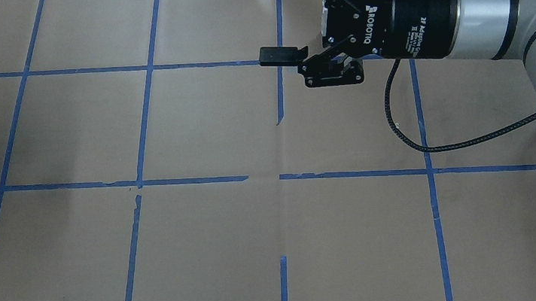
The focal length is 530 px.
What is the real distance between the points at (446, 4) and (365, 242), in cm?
45.8
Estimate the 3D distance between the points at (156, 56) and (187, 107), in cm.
13.6
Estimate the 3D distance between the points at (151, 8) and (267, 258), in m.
0.567
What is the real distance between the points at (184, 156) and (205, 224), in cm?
13.0
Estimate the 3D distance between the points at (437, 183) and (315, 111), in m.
0.245
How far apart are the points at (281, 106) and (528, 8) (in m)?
0.542
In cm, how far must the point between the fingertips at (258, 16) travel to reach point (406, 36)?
13.5
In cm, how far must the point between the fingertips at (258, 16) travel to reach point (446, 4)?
16.5
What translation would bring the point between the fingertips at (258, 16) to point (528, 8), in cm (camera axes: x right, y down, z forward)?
22.5, 0.9, -4.9
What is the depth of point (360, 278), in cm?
80.3
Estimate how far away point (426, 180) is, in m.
0.866
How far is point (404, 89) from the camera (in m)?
0.943
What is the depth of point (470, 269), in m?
0.803
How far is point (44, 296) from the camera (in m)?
0.823
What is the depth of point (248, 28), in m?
1.021
